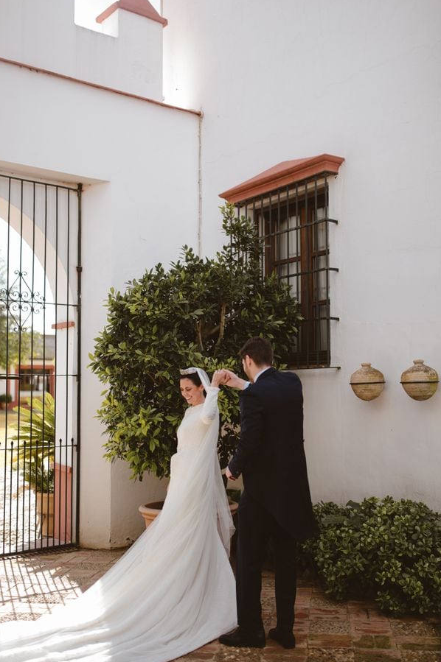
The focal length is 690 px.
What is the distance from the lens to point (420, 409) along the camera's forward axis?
510 centimetres

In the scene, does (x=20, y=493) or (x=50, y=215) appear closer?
(x=50, y=215)

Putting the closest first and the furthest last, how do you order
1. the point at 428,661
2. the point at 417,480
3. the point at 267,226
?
1. the point at 428,661
2. the point at 417,480
3. the point at 267,226

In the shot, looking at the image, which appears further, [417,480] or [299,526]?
[417,480]

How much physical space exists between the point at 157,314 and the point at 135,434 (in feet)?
3.21

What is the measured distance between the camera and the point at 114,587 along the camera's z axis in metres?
4.42

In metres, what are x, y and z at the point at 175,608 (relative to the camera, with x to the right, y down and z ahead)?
(-0.27, 1.70, 4.23)

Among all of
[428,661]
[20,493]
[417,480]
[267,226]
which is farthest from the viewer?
[20,493]

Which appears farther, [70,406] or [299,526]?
[70,406]

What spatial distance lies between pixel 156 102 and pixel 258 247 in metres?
2.07

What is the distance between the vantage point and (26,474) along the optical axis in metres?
7.42

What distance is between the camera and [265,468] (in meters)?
4.13

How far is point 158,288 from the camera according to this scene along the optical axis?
5797mm

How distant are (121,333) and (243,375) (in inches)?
43.2

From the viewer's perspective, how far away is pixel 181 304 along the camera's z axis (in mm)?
5713

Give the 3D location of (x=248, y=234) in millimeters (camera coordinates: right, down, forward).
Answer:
(254, -867, 6237)

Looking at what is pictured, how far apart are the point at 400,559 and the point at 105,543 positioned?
315 centimetres

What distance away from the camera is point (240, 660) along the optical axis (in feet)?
12.7

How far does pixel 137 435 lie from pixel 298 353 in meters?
1.64

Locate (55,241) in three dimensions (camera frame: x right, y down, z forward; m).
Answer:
(-1.64, -0.89, 6.88)

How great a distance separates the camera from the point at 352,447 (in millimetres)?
5634

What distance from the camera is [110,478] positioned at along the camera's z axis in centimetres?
665

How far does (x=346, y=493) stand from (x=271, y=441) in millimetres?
1837
